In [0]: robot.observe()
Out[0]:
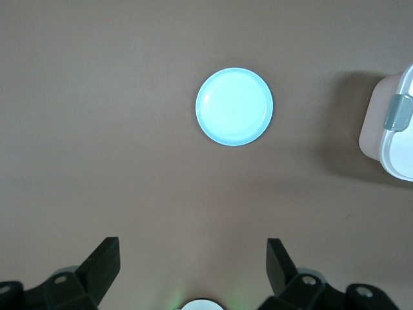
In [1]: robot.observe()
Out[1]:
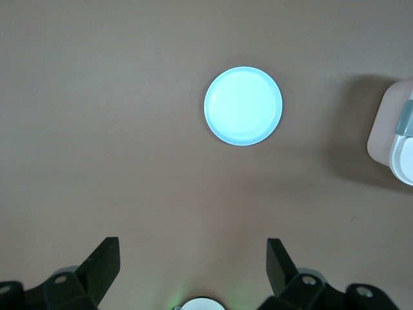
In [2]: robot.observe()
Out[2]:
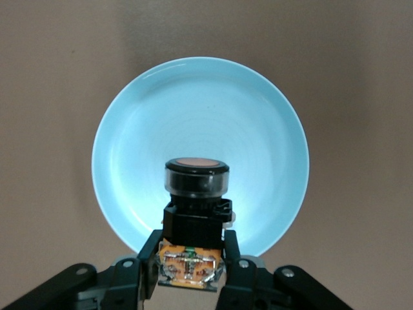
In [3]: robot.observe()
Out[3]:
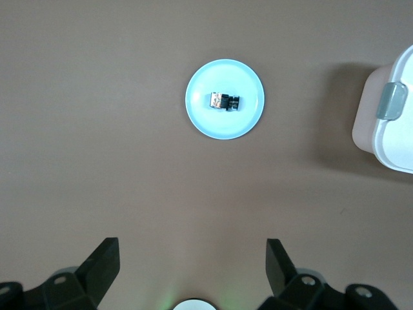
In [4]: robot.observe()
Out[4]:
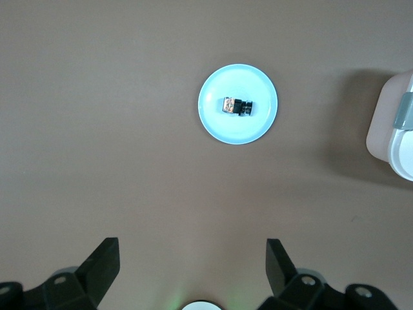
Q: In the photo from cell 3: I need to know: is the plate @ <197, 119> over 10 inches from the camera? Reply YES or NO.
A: YES
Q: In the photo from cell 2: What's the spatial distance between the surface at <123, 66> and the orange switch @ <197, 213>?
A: 6.2 inches
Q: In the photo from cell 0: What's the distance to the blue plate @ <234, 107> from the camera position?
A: 24.2 inches
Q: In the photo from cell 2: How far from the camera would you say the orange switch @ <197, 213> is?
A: 5.3 inches
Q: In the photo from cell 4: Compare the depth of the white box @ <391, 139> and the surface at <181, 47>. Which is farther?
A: the surface at <181, 47>
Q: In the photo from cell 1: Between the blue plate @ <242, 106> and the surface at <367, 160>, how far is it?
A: 13.5 inches
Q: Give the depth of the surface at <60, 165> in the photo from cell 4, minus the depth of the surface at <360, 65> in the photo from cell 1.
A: 3.5 inches
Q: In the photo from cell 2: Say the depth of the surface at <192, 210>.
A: 5.3 inches
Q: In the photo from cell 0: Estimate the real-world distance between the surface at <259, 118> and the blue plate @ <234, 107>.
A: 2.6 inches
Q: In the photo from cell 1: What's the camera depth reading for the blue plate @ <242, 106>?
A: 23.9 inches
